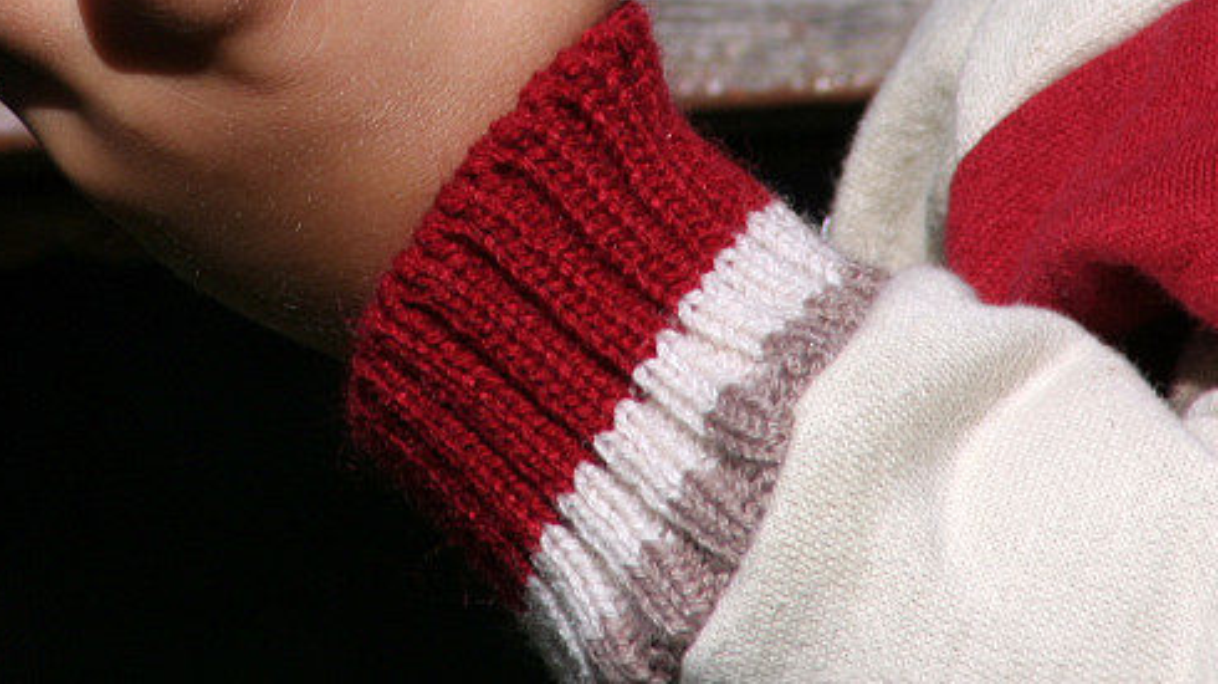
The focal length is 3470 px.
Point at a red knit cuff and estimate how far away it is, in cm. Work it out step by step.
Pixel: (538, 292)
Edge pixels: (428, 511), (647, 18)
Size in the image = sqrt((647 - 428)**2 + (511 - 18)**2) = 539 px
Real size ~ 5.9 cm
Depth = focal length * real size / size in the image = 3470 * 5.9 / 539 = 38.0 cm
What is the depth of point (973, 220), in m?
0.402
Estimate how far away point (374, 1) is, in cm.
38.1
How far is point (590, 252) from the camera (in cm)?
37.7
